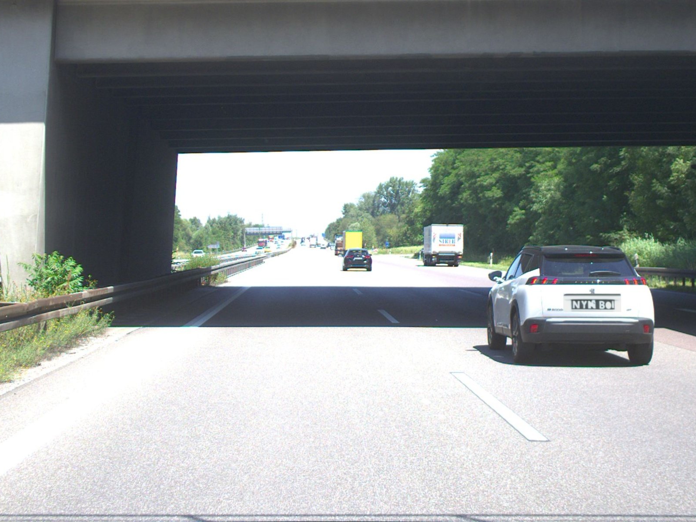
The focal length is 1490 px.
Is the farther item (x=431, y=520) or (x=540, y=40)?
(x=540, y=40)

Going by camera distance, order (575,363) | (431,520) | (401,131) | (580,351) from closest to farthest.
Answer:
(431,520) → (580,351) → (575,363) → (401,131)

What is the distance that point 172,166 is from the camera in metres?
45.9

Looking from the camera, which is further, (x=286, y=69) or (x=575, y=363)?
(x=286, y=69)

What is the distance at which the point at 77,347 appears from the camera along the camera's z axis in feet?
68.3

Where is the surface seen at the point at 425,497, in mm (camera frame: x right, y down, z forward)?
(470, 1432, 9088)

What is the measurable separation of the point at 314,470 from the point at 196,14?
57.8 ft

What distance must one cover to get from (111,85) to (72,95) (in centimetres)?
462

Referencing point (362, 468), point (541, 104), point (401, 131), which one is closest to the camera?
point (362, 468)

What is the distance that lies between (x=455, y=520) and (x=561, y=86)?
27.9 m

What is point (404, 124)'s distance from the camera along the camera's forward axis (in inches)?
1728

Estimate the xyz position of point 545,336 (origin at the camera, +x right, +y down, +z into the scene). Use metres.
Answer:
(2.33, 0.88, 17.59)

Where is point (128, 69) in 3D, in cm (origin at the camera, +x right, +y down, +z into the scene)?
(-429, -373, 2911)

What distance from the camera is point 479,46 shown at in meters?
27.1

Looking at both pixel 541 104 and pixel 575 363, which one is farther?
pixel 541 104

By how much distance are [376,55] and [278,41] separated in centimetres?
179

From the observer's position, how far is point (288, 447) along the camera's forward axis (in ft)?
37.1

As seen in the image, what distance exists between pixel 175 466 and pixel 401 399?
4.80m

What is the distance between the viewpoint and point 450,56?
27.0 meters

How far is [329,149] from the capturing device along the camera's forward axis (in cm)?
5204

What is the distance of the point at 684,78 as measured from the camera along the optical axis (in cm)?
3285

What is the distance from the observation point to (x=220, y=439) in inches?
460

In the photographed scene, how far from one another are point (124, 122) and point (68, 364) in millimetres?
16462
